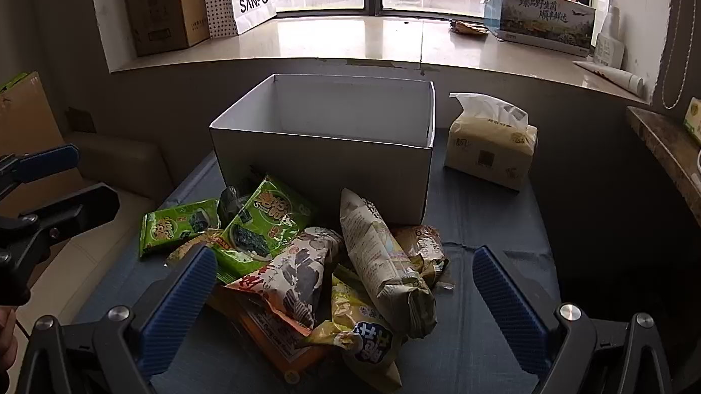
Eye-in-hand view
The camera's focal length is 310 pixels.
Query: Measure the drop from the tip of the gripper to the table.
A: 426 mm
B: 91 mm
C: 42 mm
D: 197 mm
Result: D: 197 mm
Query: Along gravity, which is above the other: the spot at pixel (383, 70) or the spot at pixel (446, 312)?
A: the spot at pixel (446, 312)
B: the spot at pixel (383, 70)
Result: B: the spot at pixel (383, 70)
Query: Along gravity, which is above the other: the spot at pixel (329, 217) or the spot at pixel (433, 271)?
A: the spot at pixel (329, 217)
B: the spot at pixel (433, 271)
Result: B: the spot at pixel (433, 271)
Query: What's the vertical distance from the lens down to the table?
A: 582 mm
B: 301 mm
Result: B: 301 mm
